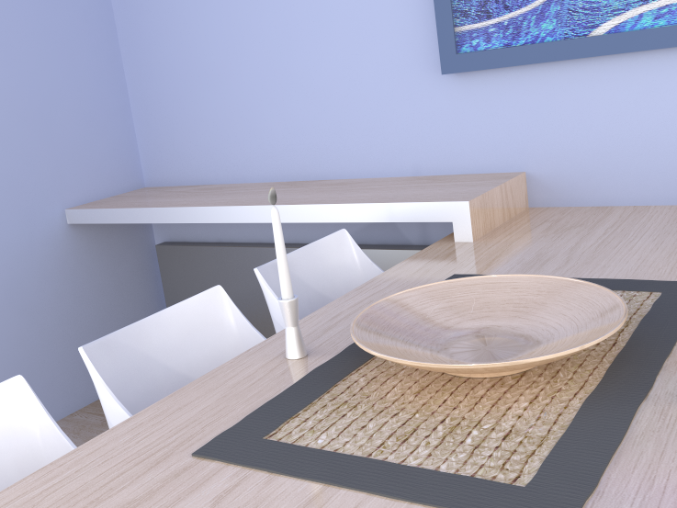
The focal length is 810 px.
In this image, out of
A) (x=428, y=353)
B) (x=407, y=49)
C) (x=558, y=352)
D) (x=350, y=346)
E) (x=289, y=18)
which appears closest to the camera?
(x=558, y=352)

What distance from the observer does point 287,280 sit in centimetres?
161

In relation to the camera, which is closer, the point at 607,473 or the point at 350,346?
the point at 607,473

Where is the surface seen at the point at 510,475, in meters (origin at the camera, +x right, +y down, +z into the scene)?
(0.23, 0.29, 1.10)

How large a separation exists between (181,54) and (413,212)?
148cm

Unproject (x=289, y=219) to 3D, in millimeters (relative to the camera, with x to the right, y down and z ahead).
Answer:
(-164, -118, 2733)

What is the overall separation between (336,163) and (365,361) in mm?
1657

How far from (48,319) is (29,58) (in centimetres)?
106

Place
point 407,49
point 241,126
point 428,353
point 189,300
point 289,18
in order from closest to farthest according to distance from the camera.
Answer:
point 428,353
point 189,300
point 407,49
point 289,18
point 241,126

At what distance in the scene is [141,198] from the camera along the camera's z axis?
11.1 ft

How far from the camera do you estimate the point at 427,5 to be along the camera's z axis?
2.75 metres

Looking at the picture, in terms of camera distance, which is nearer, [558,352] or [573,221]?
[558,352]

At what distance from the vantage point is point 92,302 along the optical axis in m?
3.50

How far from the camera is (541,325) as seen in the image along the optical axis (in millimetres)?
1560

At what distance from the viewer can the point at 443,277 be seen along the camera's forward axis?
2.06 meters

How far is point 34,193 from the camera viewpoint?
3246mm

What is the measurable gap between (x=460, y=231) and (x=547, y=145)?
0.51 meters

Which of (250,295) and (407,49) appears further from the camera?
(250,295)

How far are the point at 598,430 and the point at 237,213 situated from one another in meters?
1.86

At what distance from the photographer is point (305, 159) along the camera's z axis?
320 cm

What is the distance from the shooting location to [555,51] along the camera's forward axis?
2491 mm

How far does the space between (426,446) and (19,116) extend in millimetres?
2551

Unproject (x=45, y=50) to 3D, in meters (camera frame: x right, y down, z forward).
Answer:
(-1.19, -0.83, 3.27)
